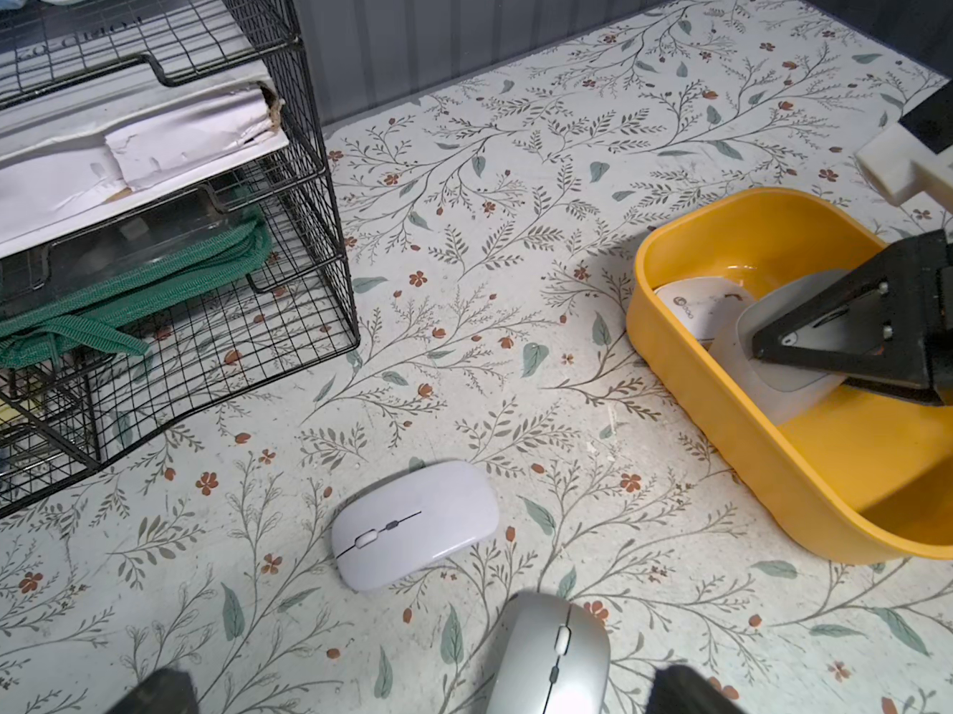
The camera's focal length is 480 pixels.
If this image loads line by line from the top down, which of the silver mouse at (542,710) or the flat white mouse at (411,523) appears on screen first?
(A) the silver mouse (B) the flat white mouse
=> (B) the flat white mouse
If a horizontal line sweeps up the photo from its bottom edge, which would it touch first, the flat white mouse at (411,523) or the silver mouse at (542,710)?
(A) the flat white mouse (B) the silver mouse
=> (B) the silver mouse
